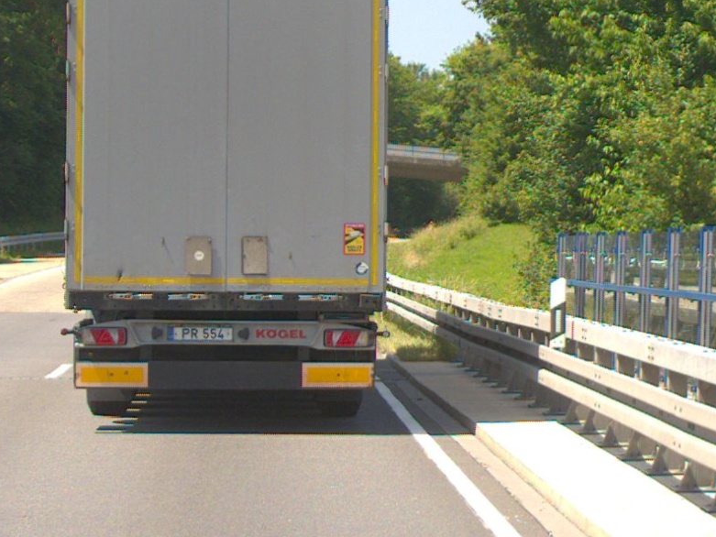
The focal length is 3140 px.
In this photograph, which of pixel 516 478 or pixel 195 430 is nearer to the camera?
pixel 516 478

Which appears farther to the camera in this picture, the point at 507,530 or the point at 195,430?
the point at 195,430

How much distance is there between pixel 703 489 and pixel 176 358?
23.5 feet

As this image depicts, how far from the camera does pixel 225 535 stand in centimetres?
1633

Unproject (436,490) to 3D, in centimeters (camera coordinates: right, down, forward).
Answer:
(49, 137, 1944)

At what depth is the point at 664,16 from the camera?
180 ft

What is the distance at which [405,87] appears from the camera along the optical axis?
24.3m

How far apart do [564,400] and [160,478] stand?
822 centimetres

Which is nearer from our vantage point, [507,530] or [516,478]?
[507,530]

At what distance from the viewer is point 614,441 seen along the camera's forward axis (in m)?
22.8

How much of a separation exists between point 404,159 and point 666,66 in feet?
95.5

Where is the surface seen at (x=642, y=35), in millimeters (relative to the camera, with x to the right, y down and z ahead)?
(4946, -4031, 54755)

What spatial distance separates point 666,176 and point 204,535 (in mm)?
35548

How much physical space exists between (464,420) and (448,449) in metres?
3.55

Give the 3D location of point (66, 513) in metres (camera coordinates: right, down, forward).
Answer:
(-1.64, 1.37, 17.68)

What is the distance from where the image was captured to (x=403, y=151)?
24310 millimetres

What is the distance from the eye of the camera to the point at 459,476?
20541 mm

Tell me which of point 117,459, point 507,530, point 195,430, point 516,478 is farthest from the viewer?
point 195,430

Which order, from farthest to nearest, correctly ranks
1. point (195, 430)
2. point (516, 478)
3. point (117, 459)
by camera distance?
point (195, 430) → point (117, 459) → point (516, 478)

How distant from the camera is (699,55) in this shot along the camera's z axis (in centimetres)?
5473

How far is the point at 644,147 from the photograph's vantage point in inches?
2172

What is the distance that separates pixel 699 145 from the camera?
51143 mm

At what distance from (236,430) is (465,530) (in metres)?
8.49
